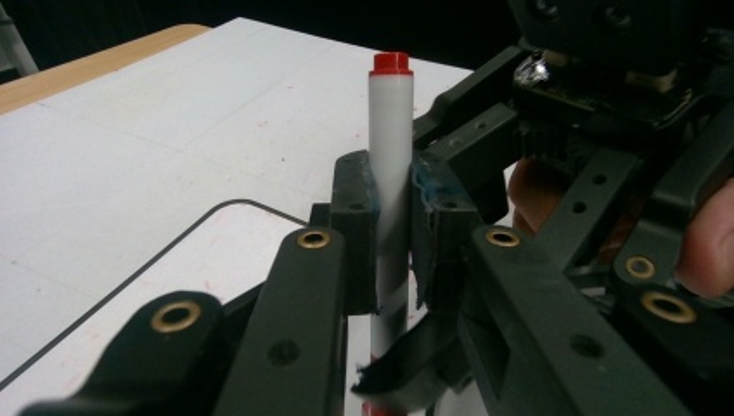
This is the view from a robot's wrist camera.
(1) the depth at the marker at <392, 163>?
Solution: 9.9cm
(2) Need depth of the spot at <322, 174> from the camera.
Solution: 27.6cm
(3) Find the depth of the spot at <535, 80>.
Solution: 12.4cm
